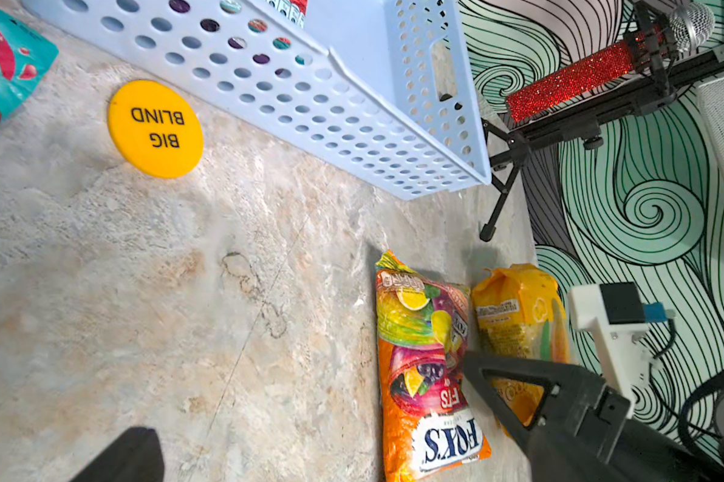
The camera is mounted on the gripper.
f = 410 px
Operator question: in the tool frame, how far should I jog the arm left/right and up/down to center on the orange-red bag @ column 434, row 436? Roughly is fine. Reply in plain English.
Go 7 cm right and 18 cm down.
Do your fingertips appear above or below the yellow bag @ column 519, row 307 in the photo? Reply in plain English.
The fingertips appear below the yellow bag @ column 519, row 307 in the photo.
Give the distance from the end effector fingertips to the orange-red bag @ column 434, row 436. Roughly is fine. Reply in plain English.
It's 24 cm.
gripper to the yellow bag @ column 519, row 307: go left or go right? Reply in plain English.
The answer is right.
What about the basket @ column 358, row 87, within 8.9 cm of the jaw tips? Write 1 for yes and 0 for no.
0
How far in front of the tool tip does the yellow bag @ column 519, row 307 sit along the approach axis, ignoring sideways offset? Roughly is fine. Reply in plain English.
The yellow bag @ column 519, row 307 is 29 cm ahead.
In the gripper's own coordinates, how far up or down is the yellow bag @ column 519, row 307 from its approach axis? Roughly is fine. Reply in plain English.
It's 20 cm down.
